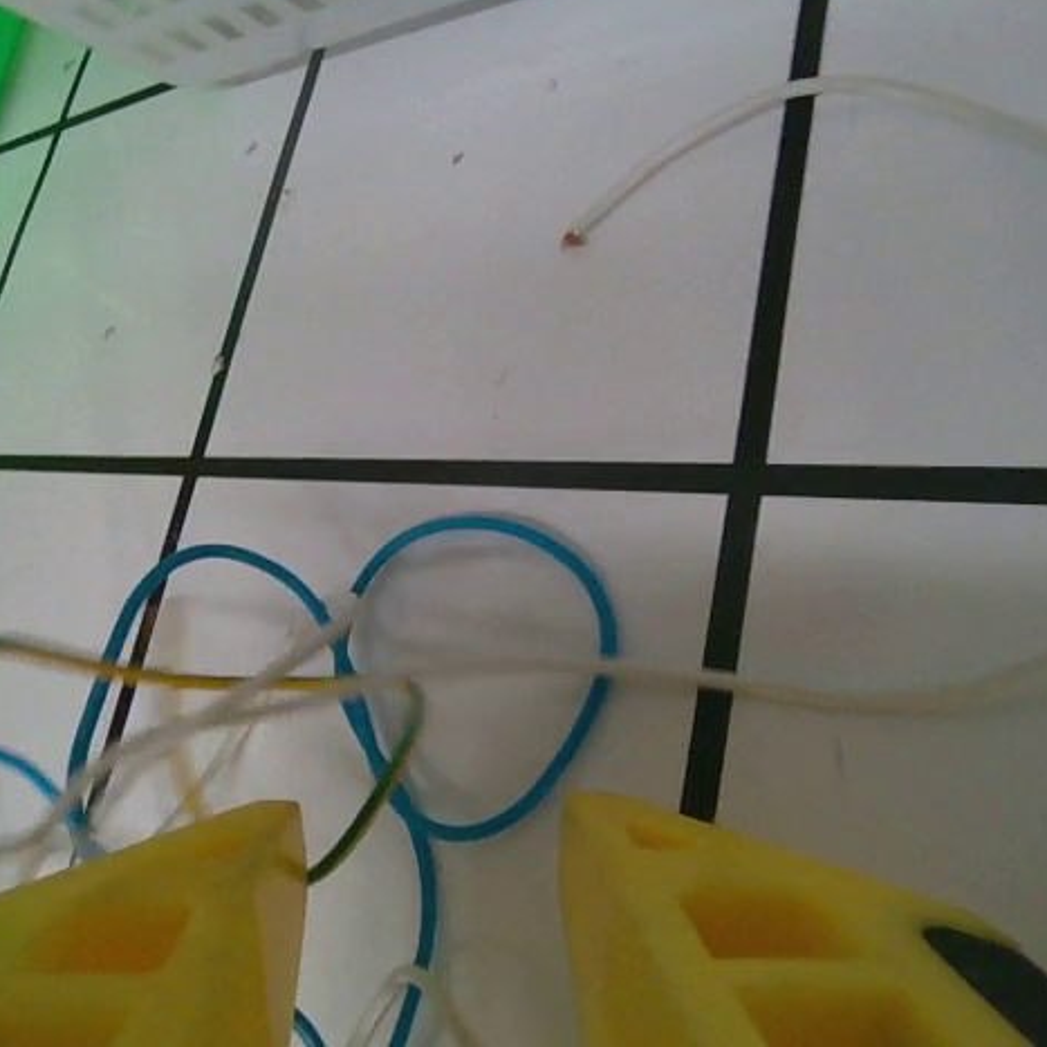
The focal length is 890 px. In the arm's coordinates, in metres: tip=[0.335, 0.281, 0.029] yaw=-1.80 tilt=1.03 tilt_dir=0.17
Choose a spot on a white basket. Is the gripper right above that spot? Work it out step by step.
White basket: at (193, 28)
Going straight down, the gripper lands at: (509, 856)
Error right in the image ~ -0.042 m
Error up in the image ~ 0.150 m
Image right, in the arm's axes = (cos(yaw), sin(yaw)) = (cos(-1.80), sin(-1.80)) = (-0.227, -0.974)
Image up, in the arm's axes = (-sin(yaw), cos(yaw)) = (0.974, -0.227)
Move = error right * image right + error up * image up = -0.042 * (-0.227, -0.974) + 0.150 * (0.974, -0.227) = (0.156, 0.007) m
Goal = tip + move = (0.335, 0.281) + (0.156, 0.007) = (0.491, 0.288) m
Length of the move = sqrt(0.156**2 + 0.007**2) = 0.156 m
Lined up (within 0.02 m)? 0.156 >= 0.02, so no
